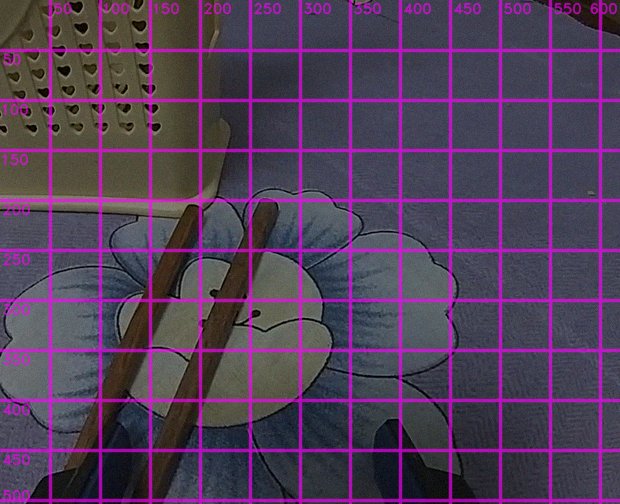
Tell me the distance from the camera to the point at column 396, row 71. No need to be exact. 0.26m.
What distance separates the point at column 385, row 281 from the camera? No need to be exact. 0.16m.
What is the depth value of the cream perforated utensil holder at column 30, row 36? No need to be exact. 0.12m.
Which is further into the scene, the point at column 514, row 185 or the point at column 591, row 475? The point at column 514, row 185.
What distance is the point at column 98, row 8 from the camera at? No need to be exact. 0.11m.
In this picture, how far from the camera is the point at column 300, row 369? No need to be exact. 0.13m.
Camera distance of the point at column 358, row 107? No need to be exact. 0.23m.
